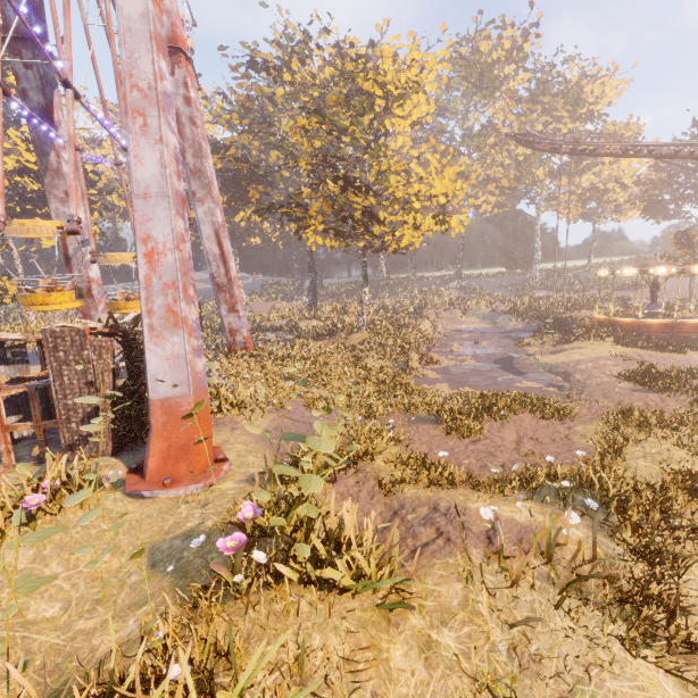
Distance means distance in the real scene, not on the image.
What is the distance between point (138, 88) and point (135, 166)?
2.69 meters

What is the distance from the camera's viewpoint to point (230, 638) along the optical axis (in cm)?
390

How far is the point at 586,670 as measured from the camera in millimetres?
4563

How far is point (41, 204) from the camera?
113 feet

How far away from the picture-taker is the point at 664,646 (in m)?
5.06

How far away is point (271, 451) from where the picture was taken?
11.3 meters

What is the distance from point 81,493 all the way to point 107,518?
2.12 meters

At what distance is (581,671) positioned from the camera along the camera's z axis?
470 cm

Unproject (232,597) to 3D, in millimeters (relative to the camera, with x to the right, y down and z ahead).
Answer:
(-1636, 3478, 5133)

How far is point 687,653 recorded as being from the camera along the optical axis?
487 centimetres

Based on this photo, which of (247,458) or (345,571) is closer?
(345,571)

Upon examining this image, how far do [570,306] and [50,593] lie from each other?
43.8 metres

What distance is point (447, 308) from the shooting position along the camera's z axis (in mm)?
43240

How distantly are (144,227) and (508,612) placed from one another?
12103 mm

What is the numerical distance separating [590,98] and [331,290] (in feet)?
168

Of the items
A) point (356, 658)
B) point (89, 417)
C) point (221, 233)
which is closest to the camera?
point (356, 658)

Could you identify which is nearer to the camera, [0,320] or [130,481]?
[130,481]

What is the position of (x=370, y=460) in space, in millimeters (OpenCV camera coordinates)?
(552, 2963, 9697)

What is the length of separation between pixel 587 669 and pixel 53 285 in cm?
1455

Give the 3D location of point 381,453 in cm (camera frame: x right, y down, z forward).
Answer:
(85, 273, 960)

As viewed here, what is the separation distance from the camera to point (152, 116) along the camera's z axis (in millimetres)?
10974

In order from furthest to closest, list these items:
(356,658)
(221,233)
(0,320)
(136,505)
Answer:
(0,320)
(221,233)
(136,505)
(356,658)

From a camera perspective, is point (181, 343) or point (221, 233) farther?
point (221, 233)
